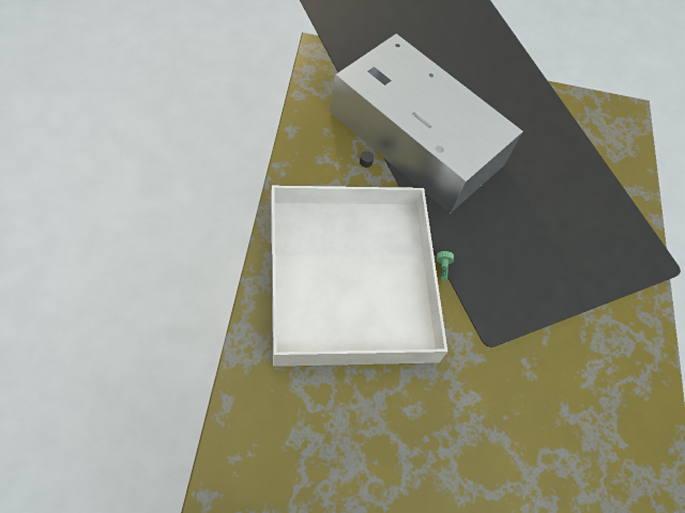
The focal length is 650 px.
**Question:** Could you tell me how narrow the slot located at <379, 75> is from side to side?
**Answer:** About 13 millimeters.

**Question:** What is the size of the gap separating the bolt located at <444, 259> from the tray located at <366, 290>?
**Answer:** About 11 millimeters.

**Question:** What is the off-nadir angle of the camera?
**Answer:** About 29°.

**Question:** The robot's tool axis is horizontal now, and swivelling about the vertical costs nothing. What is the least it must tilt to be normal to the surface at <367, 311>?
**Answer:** About 90°.

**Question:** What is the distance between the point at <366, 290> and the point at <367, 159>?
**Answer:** About 178 millimeters.

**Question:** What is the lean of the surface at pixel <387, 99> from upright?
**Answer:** About 90°.

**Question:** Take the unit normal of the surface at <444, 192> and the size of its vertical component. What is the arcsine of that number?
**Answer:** About 0°.

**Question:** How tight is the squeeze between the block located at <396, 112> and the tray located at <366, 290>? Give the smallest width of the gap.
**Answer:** About 20 millimeters.

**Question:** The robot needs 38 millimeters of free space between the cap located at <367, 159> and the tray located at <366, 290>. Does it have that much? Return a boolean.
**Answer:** True

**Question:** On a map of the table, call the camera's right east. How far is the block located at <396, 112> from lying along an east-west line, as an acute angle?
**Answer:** About 44°.

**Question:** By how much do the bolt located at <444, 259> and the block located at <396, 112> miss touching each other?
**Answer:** About 65 millimeters.

